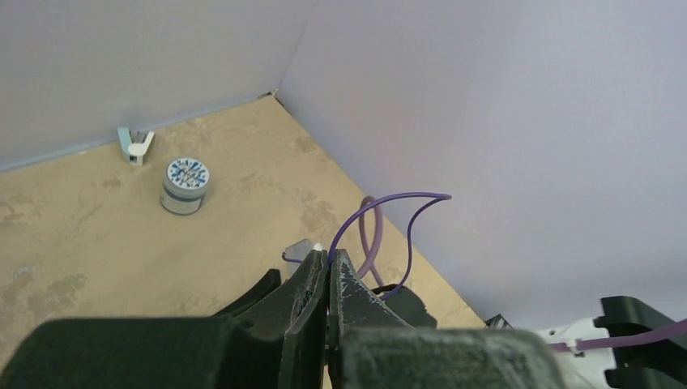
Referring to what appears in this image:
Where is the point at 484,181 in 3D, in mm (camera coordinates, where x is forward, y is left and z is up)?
(648, -253, 31)

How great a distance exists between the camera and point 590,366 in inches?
10.63

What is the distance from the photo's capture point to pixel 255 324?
0.07 meters

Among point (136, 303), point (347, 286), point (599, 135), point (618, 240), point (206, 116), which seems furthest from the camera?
point (206, 116)

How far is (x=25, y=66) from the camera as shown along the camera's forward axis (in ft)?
1.29

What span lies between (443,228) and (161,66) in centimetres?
59.7

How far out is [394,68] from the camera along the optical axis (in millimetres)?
659

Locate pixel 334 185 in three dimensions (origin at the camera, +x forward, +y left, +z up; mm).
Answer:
(755, 30, 26)

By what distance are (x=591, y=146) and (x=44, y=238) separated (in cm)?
78.0

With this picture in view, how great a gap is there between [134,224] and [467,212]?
22.92 inches

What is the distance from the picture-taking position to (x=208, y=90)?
0.66 m

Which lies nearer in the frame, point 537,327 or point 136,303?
point 136,303

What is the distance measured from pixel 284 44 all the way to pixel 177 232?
1.435ft

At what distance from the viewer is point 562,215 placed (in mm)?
592

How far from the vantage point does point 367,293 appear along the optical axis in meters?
0.09

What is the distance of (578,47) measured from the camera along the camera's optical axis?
48.6 cm

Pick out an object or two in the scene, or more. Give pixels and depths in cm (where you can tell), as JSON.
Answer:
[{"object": "tin", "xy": [185, 185], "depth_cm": 50.7}, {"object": "dark cable", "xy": [406, 195]}]

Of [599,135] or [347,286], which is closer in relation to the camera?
[347,286]
